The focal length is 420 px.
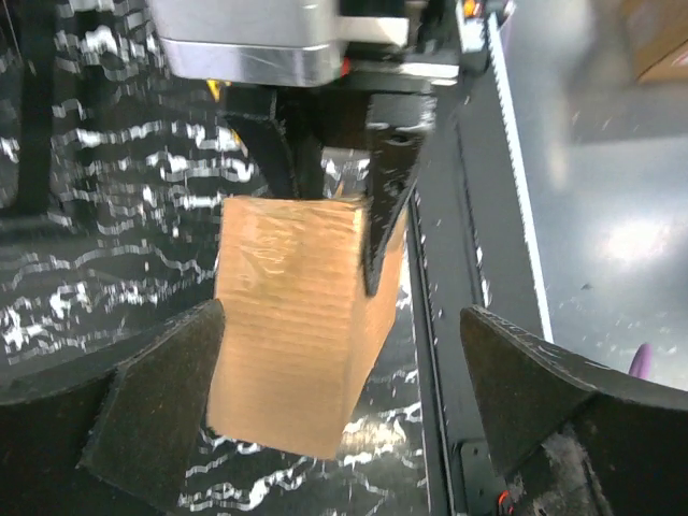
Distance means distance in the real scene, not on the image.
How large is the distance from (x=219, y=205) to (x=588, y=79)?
1.540 ft

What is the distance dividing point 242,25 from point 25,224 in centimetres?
50.6

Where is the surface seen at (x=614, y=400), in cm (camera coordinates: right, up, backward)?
(4.5, -2.3, -6.9)

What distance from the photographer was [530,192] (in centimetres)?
48.2

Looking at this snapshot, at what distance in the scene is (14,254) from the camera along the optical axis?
0.460 meters

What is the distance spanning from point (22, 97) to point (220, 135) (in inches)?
7.64

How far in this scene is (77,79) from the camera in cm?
49.5

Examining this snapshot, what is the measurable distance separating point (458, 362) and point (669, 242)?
284mm

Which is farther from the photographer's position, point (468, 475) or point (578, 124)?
point (578, 124)

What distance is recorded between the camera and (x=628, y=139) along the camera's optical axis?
0.496 meters

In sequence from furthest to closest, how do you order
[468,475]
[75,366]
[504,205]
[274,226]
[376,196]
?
[504,205]
[468,475]
[376,196]
[274,226]
[75,366]

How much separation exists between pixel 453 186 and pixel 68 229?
43.8cm

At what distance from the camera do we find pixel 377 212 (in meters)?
0.188

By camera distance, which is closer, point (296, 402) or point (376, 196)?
point (296, 402)

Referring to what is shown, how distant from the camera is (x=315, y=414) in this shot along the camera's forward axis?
148 millimetres

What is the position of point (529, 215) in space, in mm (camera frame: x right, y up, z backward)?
(210, 53, -477)

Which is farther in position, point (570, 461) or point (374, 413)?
point (374, 413)

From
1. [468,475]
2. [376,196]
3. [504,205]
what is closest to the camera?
[376,196]

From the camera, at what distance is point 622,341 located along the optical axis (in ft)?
1.499

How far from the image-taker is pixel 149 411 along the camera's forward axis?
0.093 m

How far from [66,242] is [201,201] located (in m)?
0.156

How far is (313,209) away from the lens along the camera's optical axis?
0.140 m

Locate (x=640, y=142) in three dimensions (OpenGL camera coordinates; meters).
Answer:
(0.352, 0.143, -0.496)
